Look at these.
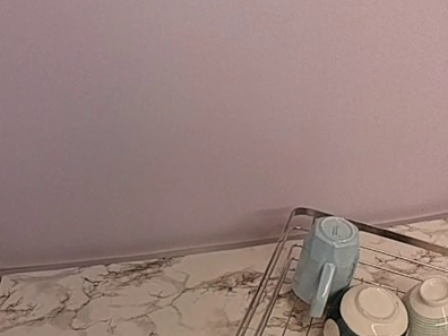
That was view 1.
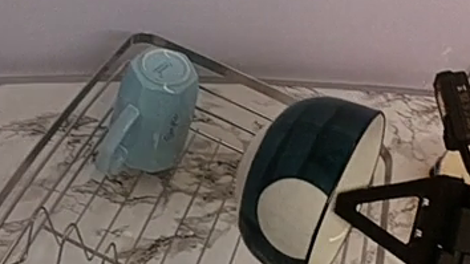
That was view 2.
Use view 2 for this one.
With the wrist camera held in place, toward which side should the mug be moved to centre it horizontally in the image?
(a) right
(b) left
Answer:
(a) right
